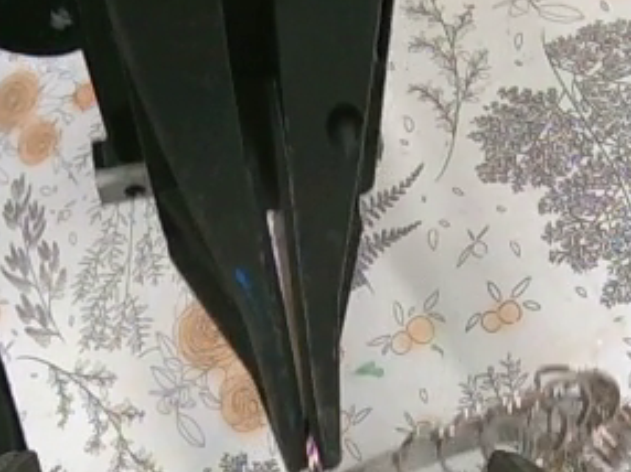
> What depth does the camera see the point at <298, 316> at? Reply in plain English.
The z-distance from the camera to the point at <298, 316> is 7.7 inches.
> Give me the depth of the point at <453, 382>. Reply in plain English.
The camera sees the point at <453, 382> at a depth of 13.7 inches.
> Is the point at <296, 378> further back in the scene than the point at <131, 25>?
yes
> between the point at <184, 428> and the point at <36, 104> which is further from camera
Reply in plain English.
Looking at the point at <184, 428> and the point at <36, 104>, the one further back is the point at <36, 104>.
